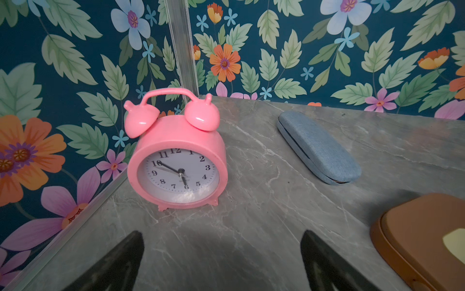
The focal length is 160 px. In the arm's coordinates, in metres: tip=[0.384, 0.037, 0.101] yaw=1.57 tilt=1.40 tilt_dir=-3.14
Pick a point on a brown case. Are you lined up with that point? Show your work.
Brown case: at (409, 230)
Going straight down, the gripper lands at: (228, 288)
Gap right in the image ≈ 0.173 m
Gap up in the image ≈ 0.032 m
Image right, in the arm's axes = (cos(yaw), sin(yaw)) = (cos(1.57), sin(1.57)) = (0.001, 1.000)
Image up, in the arm's axes = (-sin(yaw), cos(yaw)) = (-1.000, 0.001)
Move = gap right · image right + gap up · image up = 0.173 · (0.001, 1.000) + 0.032 · (-1.000, 0.001) = (-0.032, 0.173) m
Goal = tip + move = (0.384, 0.037) + (-0.032, 0.173) = (0.352, 0.210) m
Distance to move = √((-0.032)² + 0.173²) = 0.176 m
Lined up (within 0.02 m)? 0.176 ≥ 0.02, so no
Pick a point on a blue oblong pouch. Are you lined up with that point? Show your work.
Blue oblong pouch: at (320, 152)
Going straight down, the gripper lands at: (228, 288)
Gap right in the image ≈ 0.135 m
Gap up in the image ≈ 0.134 m
Image right, in the arm's axes = (cos(yaw), sin(yaw)) = (cos(1.57), sin(1.57)) = (0.001, 1.000)
Image up, in the arm's axes = (-sin(yaw), cos(yaw)) = (-1.000, 0.001)
Move = gap right · image right + gap up · image up = 0.135 · (0.001, 1.000) + 0.134 · (-1.000, 0.001) = (-0.134, 0.135) m
Goal = tip + move = (0.384, 0.037) + (-0.134, 0.135) = (0.250, 0.172) m
Distance to move = √((-0.134)² + 0.135²) = 0.190 m
Lined up (within 0.02 m)? 0.190 ≥ 0.02, so no
